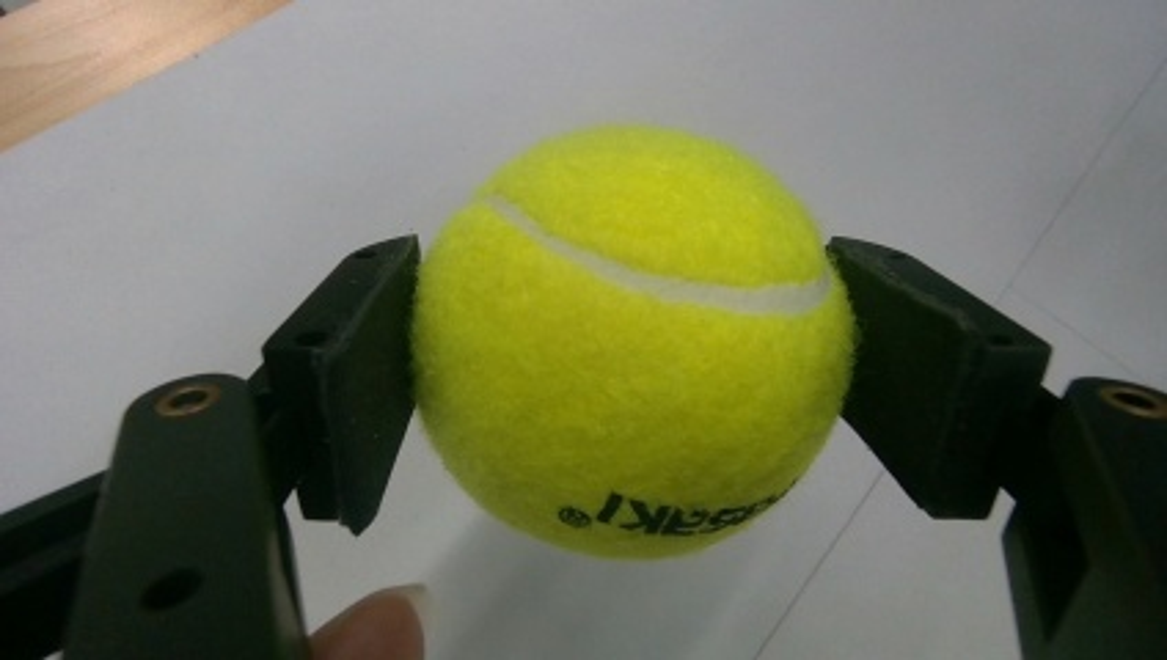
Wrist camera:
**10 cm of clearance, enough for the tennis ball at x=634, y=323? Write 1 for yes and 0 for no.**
1

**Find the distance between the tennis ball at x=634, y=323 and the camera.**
7.8 cm, roughly.

